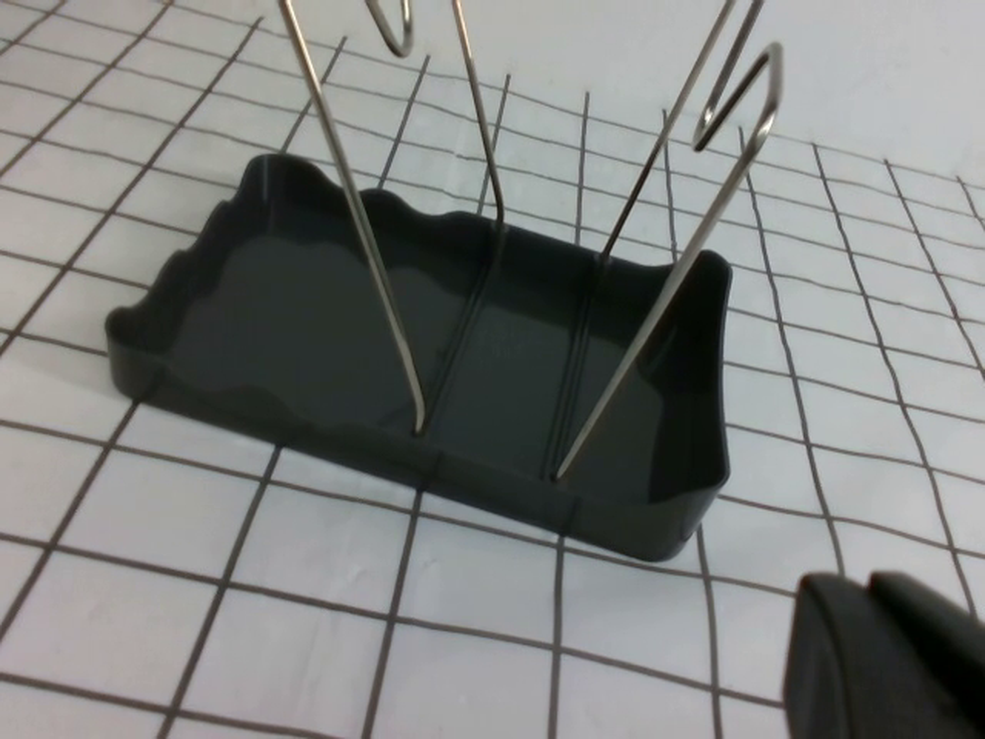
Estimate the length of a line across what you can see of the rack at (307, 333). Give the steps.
Physical size ≈ 21.4 cm
Opposite edges: (215, 211), (727, 283)
Size in pixels = √((727 - 215)² + (283 - 211)²) = 517 px
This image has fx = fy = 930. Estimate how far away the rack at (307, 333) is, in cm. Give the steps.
Distance = focal length × physical size / size in pixels = 930 × 21.4 / 517 = 38.5 cm
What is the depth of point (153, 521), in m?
0.281
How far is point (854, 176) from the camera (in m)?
0.562
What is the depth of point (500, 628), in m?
0.282
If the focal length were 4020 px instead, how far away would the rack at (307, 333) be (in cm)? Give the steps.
Distance = focal length × physical size / size in pixels = 4020 × 21.4 / 517 = 166.4 cm
